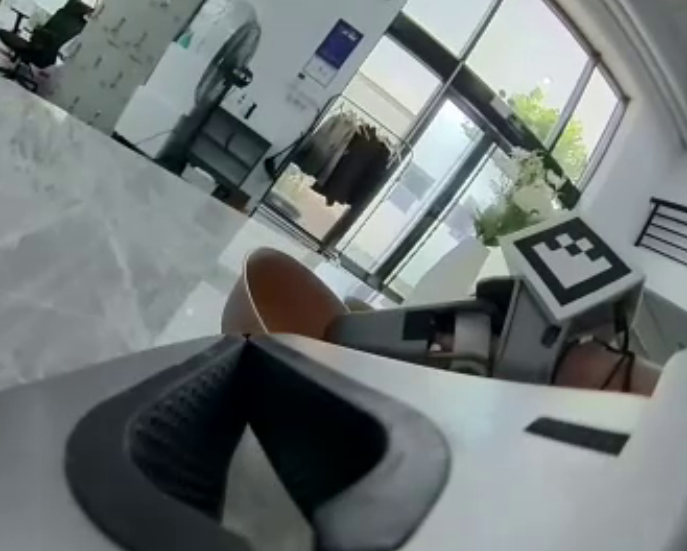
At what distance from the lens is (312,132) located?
2883 mm

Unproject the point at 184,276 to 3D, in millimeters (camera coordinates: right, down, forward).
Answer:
(-145, 6, 274)

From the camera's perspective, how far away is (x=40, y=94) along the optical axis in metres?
1.784

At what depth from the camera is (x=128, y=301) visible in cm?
19.7

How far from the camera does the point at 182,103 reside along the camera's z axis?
84.29 inches

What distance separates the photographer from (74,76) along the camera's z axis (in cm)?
177.1

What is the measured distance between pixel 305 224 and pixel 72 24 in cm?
344.9

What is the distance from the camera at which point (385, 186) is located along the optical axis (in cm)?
362.7

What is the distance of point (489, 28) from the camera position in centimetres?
304.4

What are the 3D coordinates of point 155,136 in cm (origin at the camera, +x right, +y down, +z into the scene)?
(-155.6, -113.3, 215.3)

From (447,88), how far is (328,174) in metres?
1.795

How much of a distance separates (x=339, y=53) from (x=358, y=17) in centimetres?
42.8

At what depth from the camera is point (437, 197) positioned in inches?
149.94

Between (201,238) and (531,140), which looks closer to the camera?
(201,238)

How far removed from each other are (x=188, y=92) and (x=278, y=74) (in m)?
0.920

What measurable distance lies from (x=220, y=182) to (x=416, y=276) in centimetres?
270.3

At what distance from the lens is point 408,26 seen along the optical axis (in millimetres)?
2800

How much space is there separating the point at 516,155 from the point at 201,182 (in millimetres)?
2625

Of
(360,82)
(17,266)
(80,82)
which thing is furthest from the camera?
(360,82)

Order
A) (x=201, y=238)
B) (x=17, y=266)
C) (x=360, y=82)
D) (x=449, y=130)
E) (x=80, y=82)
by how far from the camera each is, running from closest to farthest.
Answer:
(x=17, y=266) → (x=201, y=238) → (x=80, y=82) → (x=360, y=82) → (x=449, y=130)

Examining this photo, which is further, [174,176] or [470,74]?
[470,74]

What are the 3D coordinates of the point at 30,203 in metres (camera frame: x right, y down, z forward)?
(-0.239, -0.041, 0.164)

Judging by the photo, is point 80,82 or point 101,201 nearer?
point 101,201
